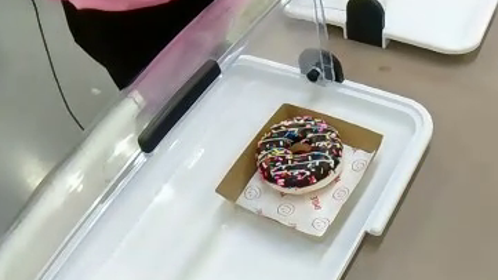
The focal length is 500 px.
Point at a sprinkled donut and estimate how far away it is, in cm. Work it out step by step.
Location: (301, 149)
Endpoints: (257, 154), (341, 154)
Span in the image = 341 - 257 = 84 px
Real span ~ 9.0 cm
Depth = focal length * real span / span in the image = 500 * 9.0 / 84 = 53.6 cm
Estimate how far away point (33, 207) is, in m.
0.351
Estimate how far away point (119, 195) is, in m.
0.365
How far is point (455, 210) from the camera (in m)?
0.510
